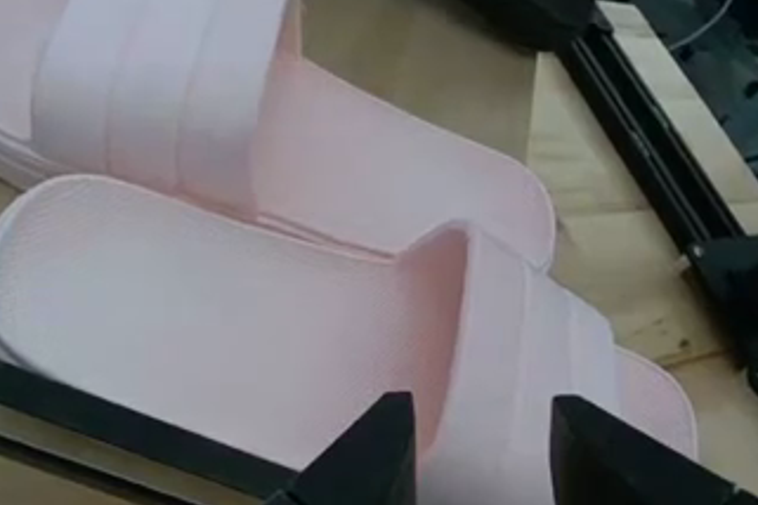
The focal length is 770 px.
Q1. Tell me the sideways distance I'd have to cover to line up with the pink slide at column 116, row 69. Measure in cm. Format: JSON Positive means left.
A1. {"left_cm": 10.4}

Q2. Which horizontal and vertical shift centers the end effector on the strap at column 175, row 29 (cm)? Format: JSON Count left and down as positive.
A2. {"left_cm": 8.7, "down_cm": -5.5}

Q3. From this vantage point, how far off is the pink slide at column 116, row 69 (cm)? Format: JSON
A3. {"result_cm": 24.1}

Q4. Along the approach axis only, how far from the fingertips to the strap at column 175, row 29 (cm)? Format: JSON
A4. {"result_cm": 16.4}

